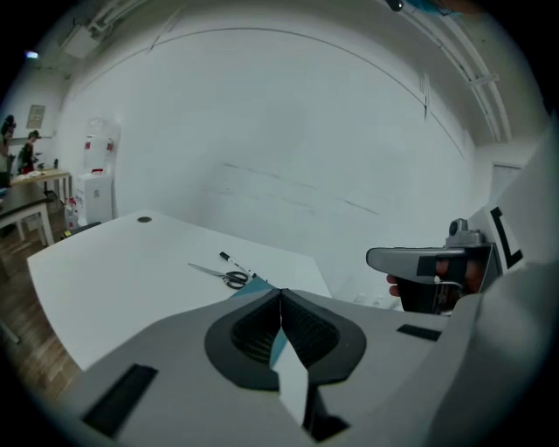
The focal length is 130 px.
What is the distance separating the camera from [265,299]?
0.093 meters

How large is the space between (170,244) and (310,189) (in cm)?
69.4

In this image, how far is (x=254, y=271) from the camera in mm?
397

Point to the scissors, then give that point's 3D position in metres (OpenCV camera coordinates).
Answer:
(227, 277), at (-0.139, 0.143, 0.330)

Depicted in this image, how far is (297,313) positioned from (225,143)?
821 millimetres

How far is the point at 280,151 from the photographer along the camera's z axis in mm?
657

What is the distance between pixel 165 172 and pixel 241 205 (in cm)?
57.7

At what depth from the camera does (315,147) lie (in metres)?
0.650

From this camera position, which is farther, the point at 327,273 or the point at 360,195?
the point at 327,273

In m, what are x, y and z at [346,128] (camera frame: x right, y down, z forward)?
(0.388, -0.553, 0.613)

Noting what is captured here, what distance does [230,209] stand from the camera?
74.1 cm

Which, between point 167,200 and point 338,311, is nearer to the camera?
point 338,311

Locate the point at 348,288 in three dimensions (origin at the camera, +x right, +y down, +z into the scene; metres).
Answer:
(0.534, 0.495, 0.894)

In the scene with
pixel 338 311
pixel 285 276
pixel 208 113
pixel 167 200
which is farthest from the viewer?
pixel 167 200

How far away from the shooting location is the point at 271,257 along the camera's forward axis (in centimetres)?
50.6

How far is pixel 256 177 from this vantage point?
69.6 cm

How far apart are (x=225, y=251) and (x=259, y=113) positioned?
28.47 inches

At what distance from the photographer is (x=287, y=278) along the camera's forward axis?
416 mm
